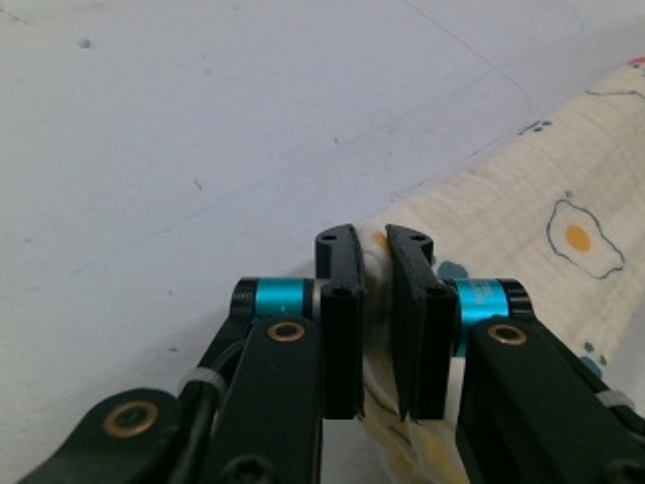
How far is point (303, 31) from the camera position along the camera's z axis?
0.246 m

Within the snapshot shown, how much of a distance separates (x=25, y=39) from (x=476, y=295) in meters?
0.229

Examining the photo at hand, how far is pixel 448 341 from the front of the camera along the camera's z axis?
7.7cm

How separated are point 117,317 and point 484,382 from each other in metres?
0.114

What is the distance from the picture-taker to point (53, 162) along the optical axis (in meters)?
0.166

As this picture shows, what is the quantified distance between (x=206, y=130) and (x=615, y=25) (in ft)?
1.069

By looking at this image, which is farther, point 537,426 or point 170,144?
point 170,144

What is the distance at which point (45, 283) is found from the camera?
0.139 metres

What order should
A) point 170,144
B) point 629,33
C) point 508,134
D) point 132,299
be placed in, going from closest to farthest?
point 132,299
point 170,144
point 508,134
point 629,33

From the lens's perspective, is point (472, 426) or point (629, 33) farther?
point (629, 33)

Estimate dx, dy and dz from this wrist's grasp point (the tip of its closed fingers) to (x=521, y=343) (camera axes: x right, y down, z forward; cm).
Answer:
(2.0, 0.8, -4.6)

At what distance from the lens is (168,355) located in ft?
0.437

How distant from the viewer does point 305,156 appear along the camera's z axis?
0.190m

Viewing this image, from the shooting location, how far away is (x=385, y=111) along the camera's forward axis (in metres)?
0.218

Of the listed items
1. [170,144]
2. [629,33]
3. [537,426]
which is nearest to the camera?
[537,426]

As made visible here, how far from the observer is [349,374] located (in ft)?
0.256

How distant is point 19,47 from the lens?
0.648ft

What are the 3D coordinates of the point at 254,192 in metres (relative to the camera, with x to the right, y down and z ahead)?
(-0.027, -0.020, 0.175)

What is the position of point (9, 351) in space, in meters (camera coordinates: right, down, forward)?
(-0.090, 0.032, 0.126)

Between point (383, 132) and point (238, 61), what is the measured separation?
0.268ft

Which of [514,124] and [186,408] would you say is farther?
[514,124]

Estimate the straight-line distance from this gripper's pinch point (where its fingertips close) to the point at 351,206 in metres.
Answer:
0.070

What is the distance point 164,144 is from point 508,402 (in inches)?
6.46

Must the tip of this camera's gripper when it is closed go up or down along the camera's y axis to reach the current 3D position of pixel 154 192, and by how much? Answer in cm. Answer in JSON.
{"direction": "up", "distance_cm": 2.6}

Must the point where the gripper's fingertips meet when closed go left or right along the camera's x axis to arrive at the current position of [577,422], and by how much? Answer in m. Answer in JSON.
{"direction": "right", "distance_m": 0.020}

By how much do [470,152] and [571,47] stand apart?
0.155m

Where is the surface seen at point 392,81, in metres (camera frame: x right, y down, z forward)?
(0.037, -0.086, 0.233)
